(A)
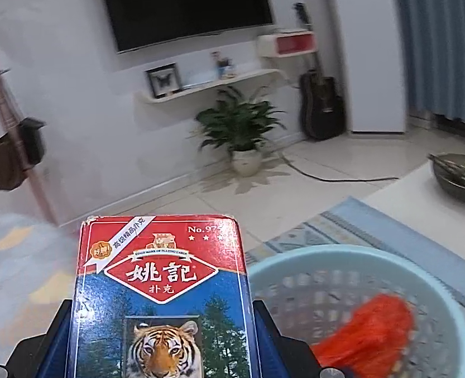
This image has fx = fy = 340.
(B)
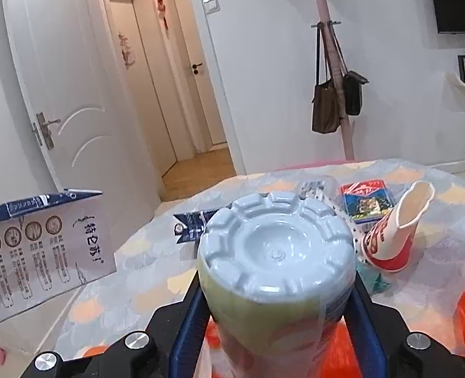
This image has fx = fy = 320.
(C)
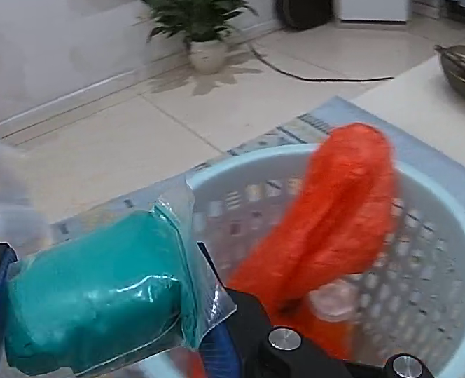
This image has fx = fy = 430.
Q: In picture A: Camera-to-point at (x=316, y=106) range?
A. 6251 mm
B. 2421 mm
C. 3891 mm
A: B
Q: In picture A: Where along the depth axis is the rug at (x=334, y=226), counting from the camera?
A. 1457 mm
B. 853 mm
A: B
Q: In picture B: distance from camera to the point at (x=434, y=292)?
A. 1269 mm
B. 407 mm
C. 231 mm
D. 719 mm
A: C
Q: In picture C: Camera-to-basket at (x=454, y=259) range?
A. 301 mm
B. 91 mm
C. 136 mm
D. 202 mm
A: A
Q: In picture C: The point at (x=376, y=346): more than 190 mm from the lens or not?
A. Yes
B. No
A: A
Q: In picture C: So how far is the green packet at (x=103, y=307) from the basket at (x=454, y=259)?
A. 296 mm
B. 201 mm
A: A
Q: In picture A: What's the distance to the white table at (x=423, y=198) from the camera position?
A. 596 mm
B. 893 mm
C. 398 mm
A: B
